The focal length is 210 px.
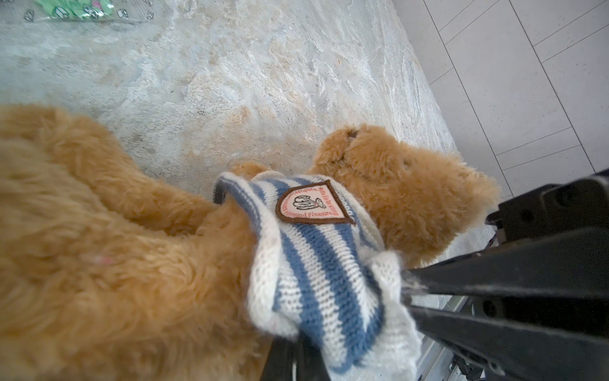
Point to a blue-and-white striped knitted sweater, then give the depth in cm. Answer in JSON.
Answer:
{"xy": [313, 264], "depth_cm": 7.6}

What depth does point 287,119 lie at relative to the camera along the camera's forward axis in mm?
261

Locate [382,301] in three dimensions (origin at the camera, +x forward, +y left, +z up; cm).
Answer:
(7.7, -3.2, -3.3)

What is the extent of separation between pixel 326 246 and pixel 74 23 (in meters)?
0.254

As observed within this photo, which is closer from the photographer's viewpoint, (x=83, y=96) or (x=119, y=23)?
(x=83, y=96)

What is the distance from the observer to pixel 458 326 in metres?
0.077

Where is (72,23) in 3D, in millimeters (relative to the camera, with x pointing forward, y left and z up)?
(168, 175, 133)

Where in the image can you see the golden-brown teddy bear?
(98, 247)

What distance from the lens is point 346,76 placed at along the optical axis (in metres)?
0.355

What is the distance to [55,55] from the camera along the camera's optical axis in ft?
0.516

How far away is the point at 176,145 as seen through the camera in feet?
0.607

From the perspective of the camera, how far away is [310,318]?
68 millimetres

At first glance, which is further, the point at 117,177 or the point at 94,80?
the point at 94,80

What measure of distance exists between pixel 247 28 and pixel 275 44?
3.8 centimetres

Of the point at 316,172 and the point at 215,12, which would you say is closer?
the point at 316,172

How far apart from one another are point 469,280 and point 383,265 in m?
0.034

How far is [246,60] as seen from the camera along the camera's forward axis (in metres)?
0.251

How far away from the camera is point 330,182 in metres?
0.128

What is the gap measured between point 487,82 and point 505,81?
32 millimetres
